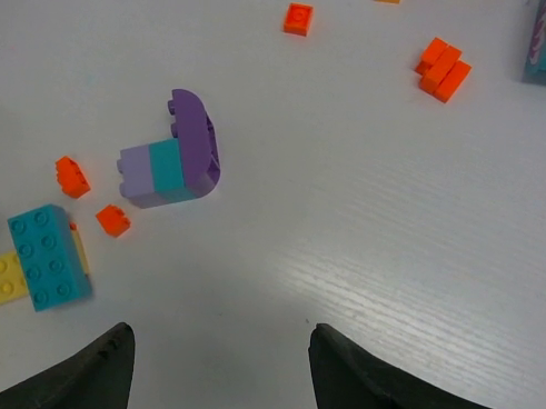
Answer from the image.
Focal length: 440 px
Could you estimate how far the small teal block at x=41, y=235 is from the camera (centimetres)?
27.6
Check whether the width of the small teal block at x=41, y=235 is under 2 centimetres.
nope
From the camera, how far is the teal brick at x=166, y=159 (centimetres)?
26.7
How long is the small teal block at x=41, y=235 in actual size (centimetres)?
6.2
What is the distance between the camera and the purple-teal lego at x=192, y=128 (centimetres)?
26.6
